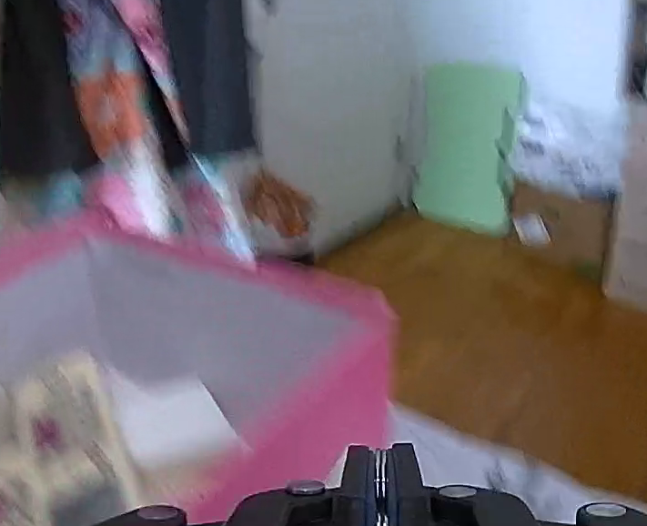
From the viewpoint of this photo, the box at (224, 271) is 1.1 feet away.
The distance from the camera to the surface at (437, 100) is 7.9 feet.
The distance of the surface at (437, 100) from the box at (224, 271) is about 7.3 feet.
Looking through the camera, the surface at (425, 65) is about 7.8 feet away.
